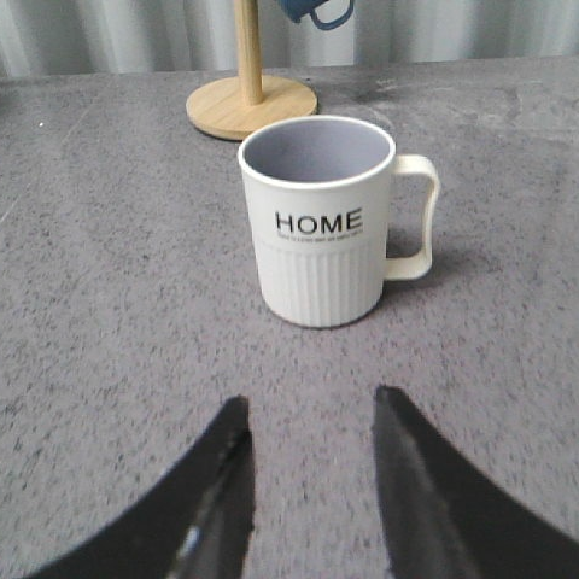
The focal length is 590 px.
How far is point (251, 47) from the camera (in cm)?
53.7
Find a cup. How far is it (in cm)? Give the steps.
Position in the image: (317, 174)
Endpoints: (329, 116), (364, 315)
Apparent size = sqrt((364 - 329)^2 + (315 - 116)^2) = 202 px
Actual size ≈ 11.7 cm
Depth = focal length * actual size / apparent size = 590 * 11.7 / 202 = 34.2 cm
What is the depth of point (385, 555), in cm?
24.0
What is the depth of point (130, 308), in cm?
36.4
